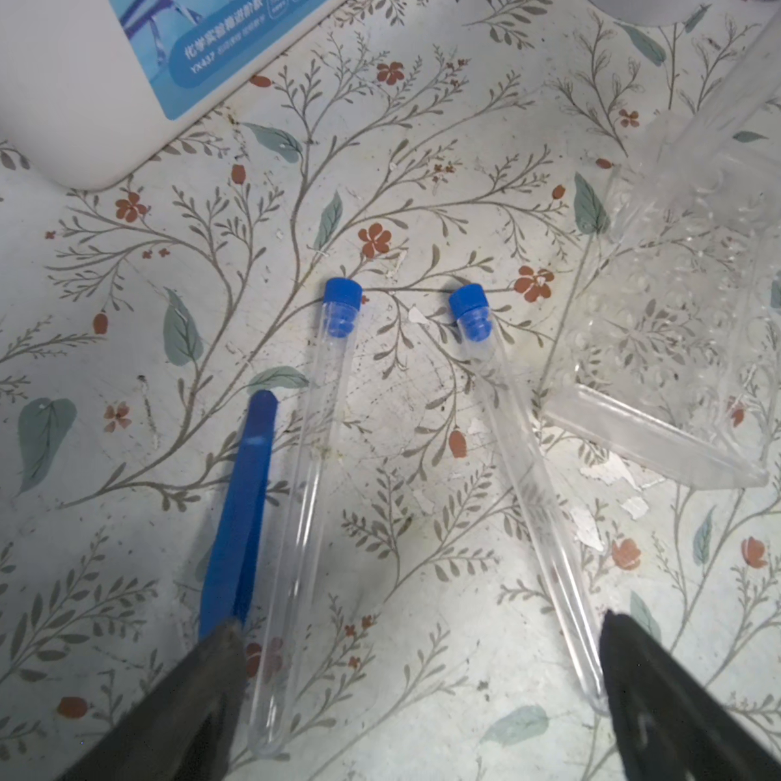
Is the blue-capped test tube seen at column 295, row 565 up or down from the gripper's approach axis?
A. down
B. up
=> A. down
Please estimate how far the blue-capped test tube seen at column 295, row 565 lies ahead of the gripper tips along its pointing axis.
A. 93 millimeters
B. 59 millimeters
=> B. 59 millimeters
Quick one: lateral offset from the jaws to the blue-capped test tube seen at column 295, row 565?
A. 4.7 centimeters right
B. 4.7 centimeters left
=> B. 4.7 centimeters left
